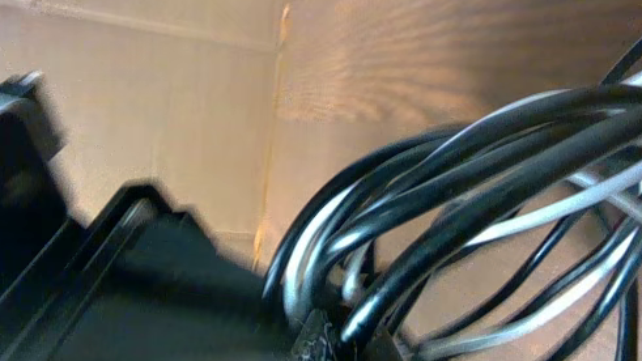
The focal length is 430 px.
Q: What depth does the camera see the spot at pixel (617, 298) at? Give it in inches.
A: 5.8 inches
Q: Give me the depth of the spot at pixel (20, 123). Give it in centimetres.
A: 10.6 centimetres
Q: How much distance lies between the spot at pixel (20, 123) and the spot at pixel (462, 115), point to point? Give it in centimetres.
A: 22.2 centimetres
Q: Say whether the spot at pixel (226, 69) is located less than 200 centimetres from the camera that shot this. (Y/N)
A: Y
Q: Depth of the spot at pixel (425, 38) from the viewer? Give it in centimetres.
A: 30.9 centimetres
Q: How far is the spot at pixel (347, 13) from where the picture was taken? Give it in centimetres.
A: 48.3 centimetres
